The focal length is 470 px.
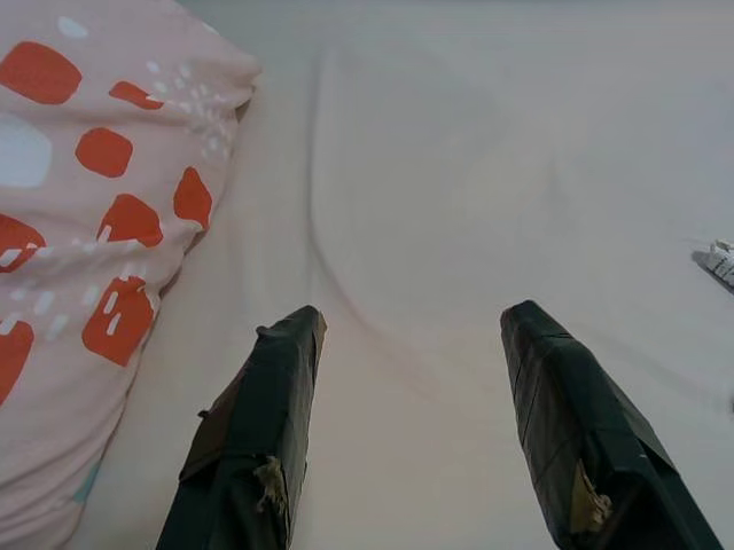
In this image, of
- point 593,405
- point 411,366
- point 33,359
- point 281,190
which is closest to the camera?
point 593,405

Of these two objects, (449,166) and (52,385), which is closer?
(52,385)

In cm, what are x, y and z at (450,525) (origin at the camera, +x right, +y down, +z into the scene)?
(5.2, 16.5, 29.9)

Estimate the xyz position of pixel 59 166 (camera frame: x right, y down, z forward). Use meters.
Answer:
(-0.217, -0.073, 0.324)

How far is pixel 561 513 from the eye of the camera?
2.93 inches

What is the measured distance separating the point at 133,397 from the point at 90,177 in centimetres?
16.9

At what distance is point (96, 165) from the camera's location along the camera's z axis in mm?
347

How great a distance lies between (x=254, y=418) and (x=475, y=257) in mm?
389

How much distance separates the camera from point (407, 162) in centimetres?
52.6

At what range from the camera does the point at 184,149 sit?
0.428m

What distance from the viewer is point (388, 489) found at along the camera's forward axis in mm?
315

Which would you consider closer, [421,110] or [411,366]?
[411,366]

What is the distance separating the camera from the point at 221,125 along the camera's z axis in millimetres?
497

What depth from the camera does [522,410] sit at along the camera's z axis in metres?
0.096

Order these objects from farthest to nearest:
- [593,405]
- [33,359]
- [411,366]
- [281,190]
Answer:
[281,190]
[411,366]
[33,359]
[593,405]

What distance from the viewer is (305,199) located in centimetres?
48.7

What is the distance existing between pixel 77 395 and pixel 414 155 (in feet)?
1.305

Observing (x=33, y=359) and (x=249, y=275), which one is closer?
(x=33, y=359)

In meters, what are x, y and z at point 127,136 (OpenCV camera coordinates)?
(-0.196, -0.108, 0.376)

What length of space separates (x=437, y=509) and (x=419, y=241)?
235mm

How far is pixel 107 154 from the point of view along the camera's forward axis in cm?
35.6

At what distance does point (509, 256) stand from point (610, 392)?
38.0 cm

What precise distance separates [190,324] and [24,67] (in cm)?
22.6
